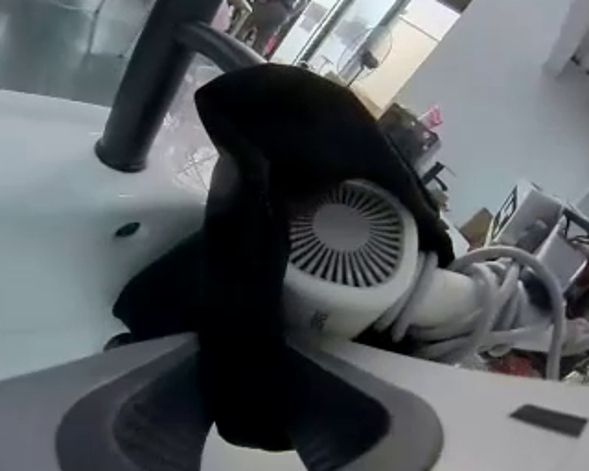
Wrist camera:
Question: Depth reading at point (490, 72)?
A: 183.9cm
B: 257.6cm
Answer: B

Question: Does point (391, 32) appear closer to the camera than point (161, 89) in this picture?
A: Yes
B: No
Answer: B

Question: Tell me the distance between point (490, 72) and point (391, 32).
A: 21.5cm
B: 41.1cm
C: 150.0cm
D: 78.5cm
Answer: C

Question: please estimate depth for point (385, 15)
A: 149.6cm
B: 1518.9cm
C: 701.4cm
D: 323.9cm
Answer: D

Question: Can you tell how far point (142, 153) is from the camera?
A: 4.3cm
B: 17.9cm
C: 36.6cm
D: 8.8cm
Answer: B

